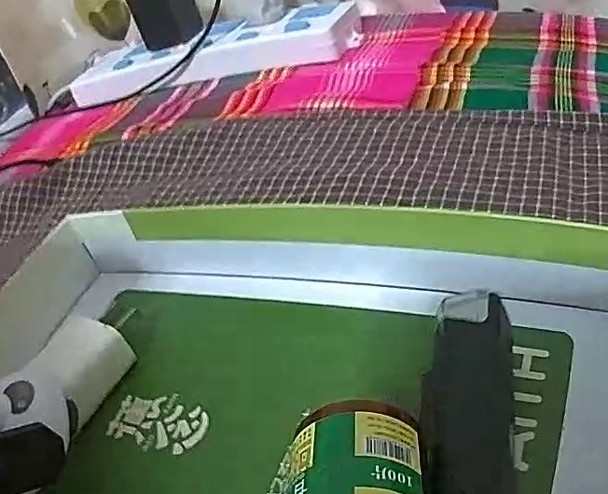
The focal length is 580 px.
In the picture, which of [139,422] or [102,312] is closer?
[139,422]

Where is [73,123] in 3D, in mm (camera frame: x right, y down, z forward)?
(-200, -117, 471)

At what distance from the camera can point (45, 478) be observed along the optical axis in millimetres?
143

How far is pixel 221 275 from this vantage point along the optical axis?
228 mm

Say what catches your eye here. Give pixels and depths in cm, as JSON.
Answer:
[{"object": "grey-blue panda-faced egg-shaped toy", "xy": [15, 408], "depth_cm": 15.5}, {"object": "white power strip", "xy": [217, 48], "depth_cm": 42.1}, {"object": "green label", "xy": [356, 487], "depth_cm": 10.1}, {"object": "white charger plug", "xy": [90, 350], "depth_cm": 18.9}]

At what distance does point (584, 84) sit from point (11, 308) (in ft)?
1.03

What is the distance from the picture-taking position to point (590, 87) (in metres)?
0.29

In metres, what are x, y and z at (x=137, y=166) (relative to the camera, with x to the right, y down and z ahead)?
(-0.097, -0.051, 0.327)

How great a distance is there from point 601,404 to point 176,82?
0.40 m

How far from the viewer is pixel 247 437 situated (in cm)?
16.5

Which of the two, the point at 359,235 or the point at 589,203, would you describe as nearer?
the point at 359,235

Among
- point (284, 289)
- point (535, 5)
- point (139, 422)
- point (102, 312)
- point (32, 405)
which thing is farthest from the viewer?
point (535, 5)

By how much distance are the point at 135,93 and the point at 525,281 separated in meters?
0.38

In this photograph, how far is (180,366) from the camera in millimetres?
197

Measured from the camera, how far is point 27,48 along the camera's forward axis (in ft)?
1.75

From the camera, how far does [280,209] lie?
19.4cm

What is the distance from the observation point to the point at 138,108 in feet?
1.44

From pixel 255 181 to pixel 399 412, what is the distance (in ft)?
0.60
